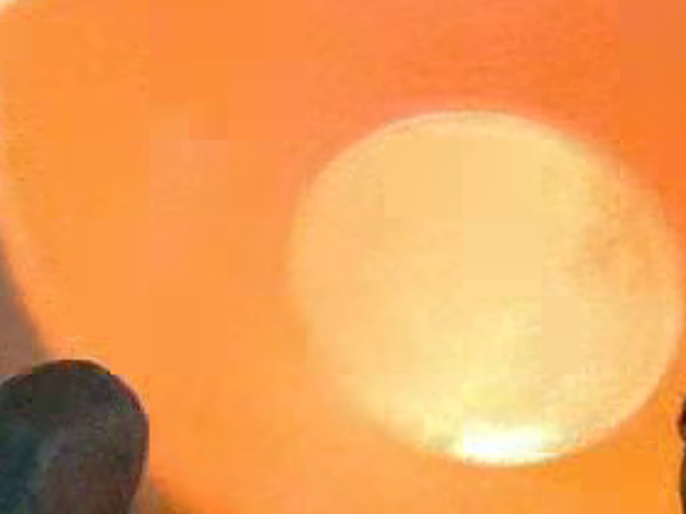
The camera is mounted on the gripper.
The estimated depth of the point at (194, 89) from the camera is 8.4 inches.
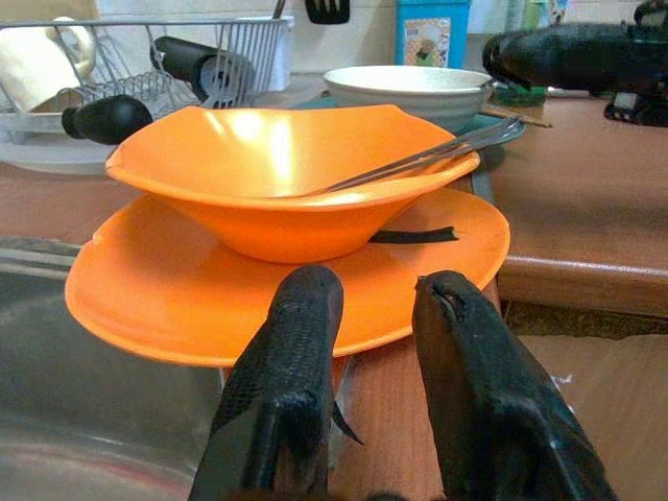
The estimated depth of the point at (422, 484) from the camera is 5.2 inches.
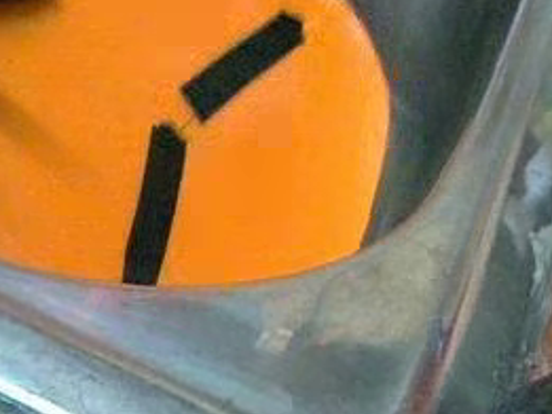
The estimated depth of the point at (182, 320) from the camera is 6.9 inches.
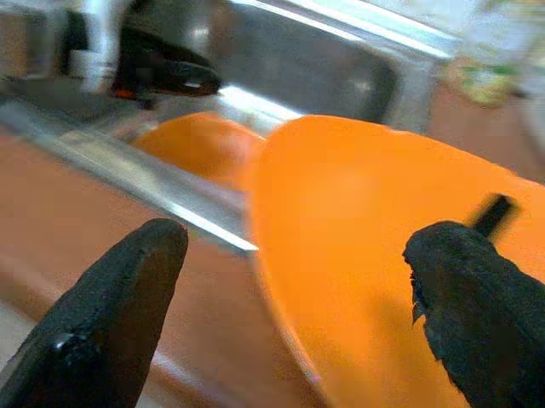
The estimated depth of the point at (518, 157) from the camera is 12.8 inches.
